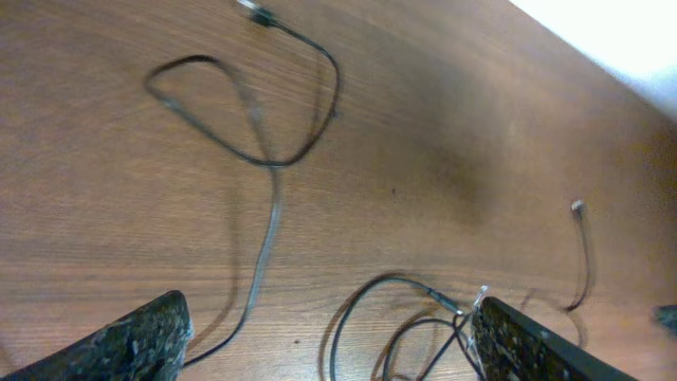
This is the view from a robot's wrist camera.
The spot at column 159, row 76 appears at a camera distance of 23.8 cm.
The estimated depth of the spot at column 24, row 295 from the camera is 18.9 cm.
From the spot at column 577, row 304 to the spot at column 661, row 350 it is 27.7 cm.
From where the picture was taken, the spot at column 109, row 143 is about 21.8 cm away.
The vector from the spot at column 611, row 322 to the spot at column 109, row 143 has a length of 67.2 cm.
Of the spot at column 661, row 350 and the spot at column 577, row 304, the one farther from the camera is the spot at column 661, row 350.
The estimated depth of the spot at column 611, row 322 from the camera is 51.3 cm.
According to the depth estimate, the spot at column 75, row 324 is 19.9 cm from the camera.
